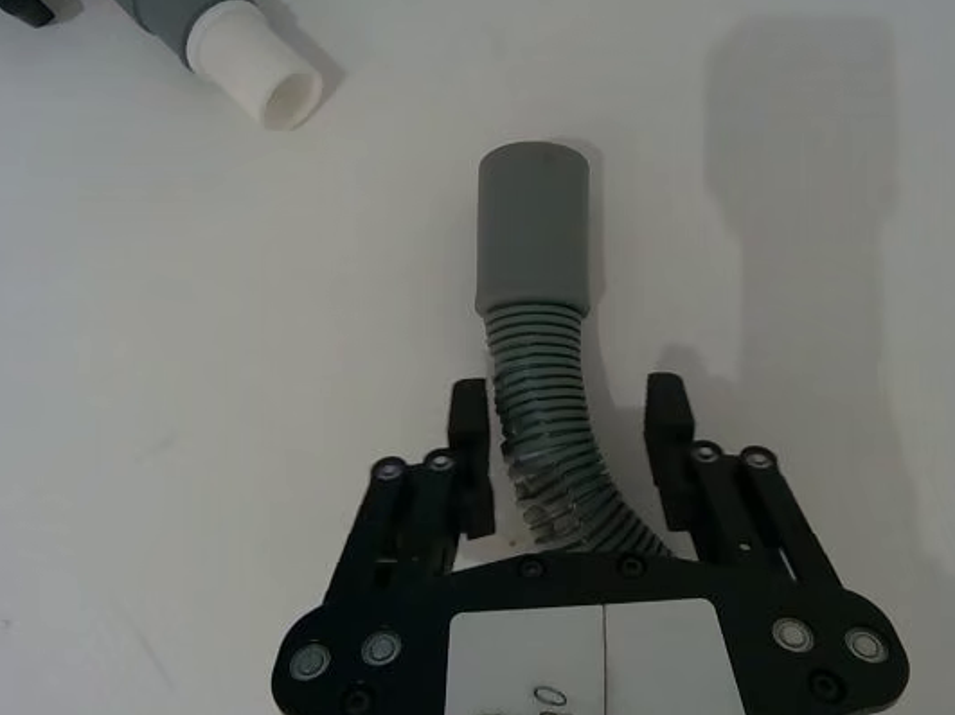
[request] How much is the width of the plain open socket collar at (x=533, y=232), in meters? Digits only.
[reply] 0.028
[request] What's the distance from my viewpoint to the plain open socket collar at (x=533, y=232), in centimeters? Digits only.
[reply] 17.4
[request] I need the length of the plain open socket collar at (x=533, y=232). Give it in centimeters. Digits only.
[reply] 4.2
